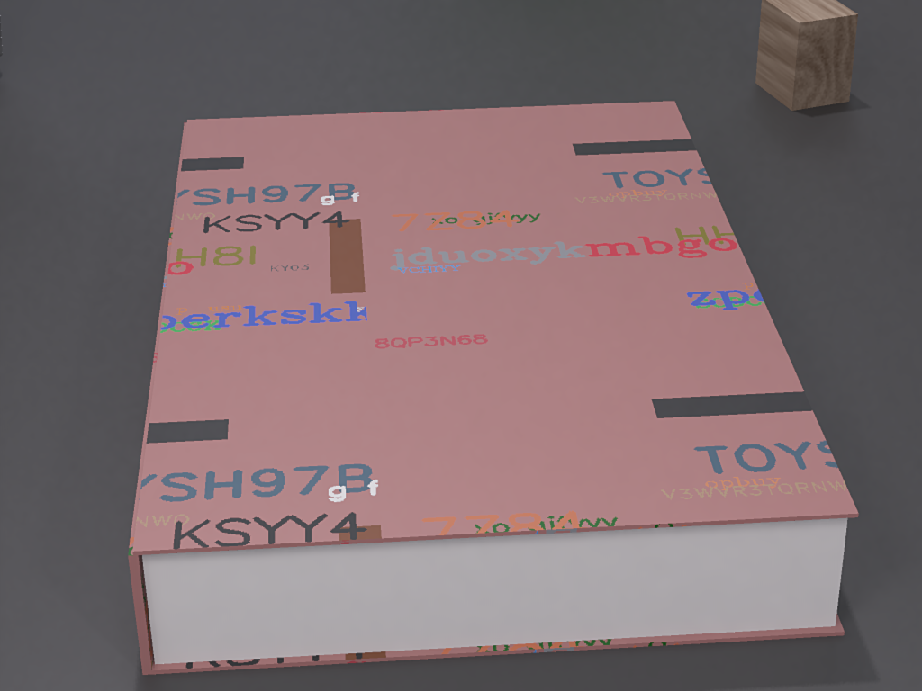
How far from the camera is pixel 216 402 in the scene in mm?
424

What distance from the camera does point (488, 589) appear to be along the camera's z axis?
390 millimetres

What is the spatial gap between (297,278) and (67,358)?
0.074m

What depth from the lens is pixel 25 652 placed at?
398 mm

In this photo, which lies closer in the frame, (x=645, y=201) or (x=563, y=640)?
(x=563, y=640)

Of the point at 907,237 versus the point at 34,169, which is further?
the point at 34,169

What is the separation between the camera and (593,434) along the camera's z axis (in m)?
0.411

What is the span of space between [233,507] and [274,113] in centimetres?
28.3

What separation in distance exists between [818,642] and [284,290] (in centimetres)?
16.0

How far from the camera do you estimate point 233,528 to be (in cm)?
38.2

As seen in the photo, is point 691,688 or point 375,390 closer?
point 691,688

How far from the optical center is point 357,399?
1.394 feet

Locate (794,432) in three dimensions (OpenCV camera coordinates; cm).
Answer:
(7.3, 1.9, 41.1)

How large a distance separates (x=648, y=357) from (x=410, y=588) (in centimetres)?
8.9

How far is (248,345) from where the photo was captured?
446 mm

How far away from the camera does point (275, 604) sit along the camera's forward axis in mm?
387

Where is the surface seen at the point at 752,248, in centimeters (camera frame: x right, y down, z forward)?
(8.6, -2.9, 55.6)

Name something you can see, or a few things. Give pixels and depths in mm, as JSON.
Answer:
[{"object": "book", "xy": [468, 399], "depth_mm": 424}]
